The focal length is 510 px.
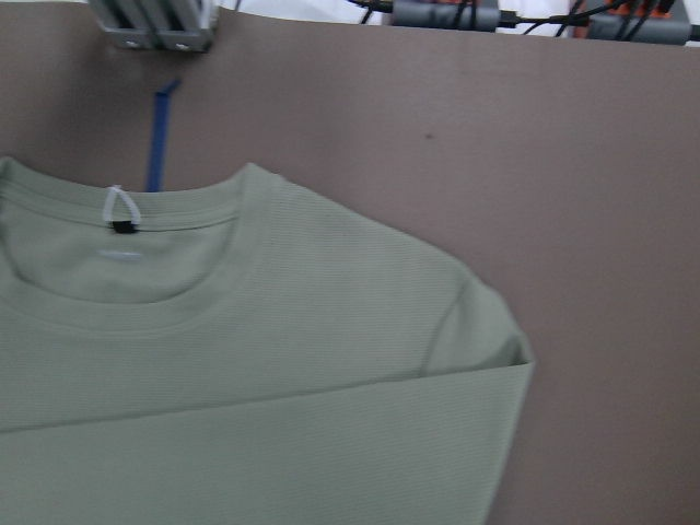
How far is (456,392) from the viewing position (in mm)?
333

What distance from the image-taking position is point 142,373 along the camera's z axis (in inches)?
12.95

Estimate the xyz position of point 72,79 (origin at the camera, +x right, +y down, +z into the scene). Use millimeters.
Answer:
(-191, -124, 345)

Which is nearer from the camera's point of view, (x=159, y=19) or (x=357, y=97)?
(x=159, y=19)

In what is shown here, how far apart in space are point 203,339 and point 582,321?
0.845ft

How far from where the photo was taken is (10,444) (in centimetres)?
31.8

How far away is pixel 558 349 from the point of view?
0.347m

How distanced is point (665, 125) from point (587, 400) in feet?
0.677

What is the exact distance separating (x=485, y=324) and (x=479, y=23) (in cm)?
25.8

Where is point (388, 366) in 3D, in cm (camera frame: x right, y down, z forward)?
(2.5, 7.1, 33.8)

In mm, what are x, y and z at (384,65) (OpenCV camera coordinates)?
(23, -139, 358)

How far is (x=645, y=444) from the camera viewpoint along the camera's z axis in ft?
1.129

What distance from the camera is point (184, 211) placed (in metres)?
0.341

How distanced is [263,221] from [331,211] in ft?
0.155

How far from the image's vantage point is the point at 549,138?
360 millimetres

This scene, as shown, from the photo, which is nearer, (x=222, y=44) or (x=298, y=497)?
(x=298, y=497)

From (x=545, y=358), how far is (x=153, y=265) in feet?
0.893

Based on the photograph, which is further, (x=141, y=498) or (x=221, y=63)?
(x=221, y=63)

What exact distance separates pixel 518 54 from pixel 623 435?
277 millimetres

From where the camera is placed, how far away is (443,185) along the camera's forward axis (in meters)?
0.353

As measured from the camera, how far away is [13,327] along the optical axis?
1.076 feet
